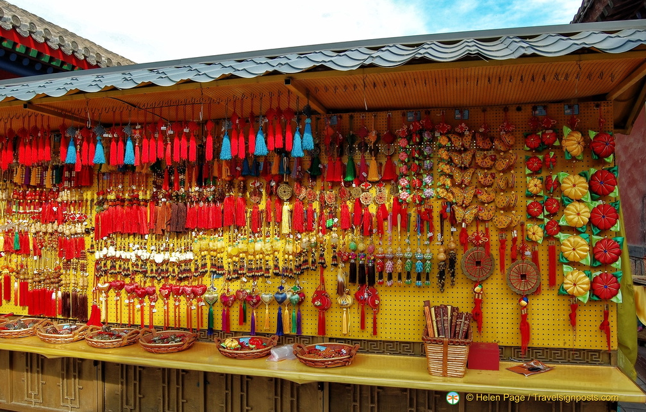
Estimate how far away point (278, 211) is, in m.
3.777
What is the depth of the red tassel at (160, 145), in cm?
340.8
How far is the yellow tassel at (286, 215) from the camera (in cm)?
373.2
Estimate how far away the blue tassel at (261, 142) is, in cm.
320.5
